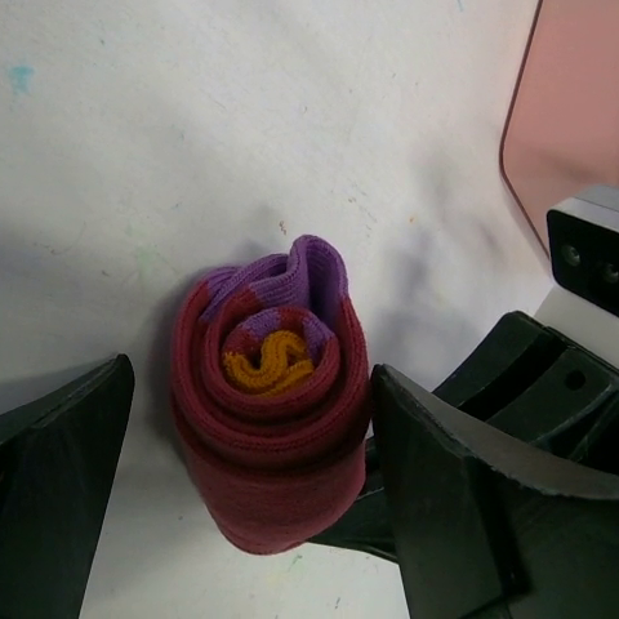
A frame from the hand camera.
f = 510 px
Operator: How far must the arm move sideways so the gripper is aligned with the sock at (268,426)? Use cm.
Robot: right by 0.6 cm
